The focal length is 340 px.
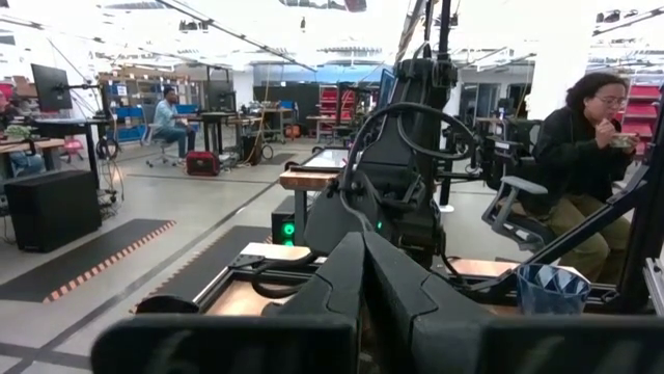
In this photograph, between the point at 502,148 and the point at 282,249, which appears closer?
the point at 282,249

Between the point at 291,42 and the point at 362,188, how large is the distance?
553.3 cm

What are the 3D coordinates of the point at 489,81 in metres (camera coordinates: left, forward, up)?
(-2.440, 5.255, 1.699)

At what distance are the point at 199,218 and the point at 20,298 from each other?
153.4 centimetres

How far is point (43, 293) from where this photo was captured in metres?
2.14

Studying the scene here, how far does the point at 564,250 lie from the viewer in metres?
0.57

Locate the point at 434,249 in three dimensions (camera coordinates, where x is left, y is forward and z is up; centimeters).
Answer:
(-18.3, 61.2, -11.0)

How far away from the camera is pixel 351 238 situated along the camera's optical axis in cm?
9.9

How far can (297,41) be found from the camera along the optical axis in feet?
17.28

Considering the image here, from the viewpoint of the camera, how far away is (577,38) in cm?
409.1

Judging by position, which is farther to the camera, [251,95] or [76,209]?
[251,95]

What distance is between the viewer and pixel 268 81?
5.60 meters

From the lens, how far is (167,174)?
5256mm

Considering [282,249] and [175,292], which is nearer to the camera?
[282,249]

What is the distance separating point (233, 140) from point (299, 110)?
130.1 cm

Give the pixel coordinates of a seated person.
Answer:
(581, 156)

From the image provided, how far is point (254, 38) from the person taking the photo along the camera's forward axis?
17.333 feet

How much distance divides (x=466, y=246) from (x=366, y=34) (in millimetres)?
3733
